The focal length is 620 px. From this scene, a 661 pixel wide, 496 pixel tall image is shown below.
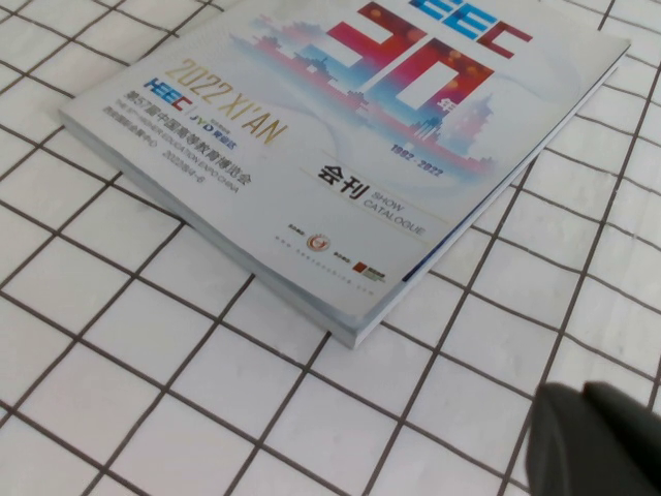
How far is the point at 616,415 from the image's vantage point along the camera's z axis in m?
0.100

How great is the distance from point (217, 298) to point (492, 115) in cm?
19.3

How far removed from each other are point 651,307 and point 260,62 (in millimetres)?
253

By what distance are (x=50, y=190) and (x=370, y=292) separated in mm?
175

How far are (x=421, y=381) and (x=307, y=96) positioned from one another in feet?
0.582

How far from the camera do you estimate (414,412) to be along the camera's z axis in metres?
0.276

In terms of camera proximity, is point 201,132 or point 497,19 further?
point 497,19

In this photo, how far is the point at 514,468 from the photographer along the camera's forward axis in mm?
267

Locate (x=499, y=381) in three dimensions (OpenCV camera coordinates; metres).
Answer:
(0.078, 0.055, 0.288)

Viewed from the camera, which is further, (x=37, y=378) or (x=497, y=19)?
(x=497, y=19)

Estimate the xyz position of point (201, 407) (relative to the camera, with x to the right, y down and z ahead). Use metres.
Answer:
(-0.054, 0.063, 0.269)

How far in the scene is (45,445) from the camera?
10.10 inches

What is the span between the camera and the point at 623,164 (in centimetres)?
36.9

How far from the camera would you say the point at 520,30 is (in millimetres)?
412

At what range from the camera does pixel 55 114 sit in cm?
35.7

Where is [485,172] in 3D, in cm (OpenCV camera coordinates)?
(8.5, -4.8, 33.9)

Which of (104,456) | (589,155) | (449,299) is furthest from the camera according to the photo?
(589,155)

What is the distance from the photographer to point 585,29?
42.3 cm

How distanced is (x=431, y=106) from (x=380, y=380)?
0.558 feet

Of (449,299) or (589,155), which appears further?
(589,155)

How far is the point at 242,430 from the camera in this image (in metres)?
0.266

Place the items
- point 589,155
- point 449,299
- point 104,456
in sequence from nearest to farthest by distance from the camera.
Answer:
point 104,456
point 449,299
point 589,155

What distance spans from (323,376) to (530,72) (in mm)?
237
